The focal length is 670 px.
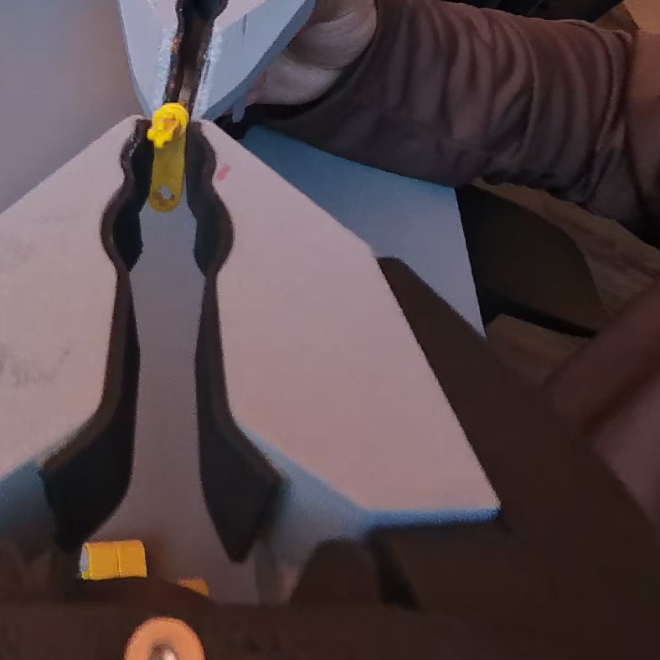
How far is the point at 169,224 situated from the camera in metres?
0.26

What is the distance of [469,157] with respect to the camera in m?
0.38

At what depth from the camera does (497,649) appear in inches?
2.40

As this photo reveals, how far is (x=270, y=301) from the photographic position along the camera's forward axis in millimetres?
90

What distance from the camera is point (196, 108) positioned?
155mm

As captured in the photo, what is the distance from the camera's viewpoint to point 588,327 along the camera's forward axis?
49.8cm

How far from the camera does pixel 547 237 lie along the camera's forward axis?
20.43 inches
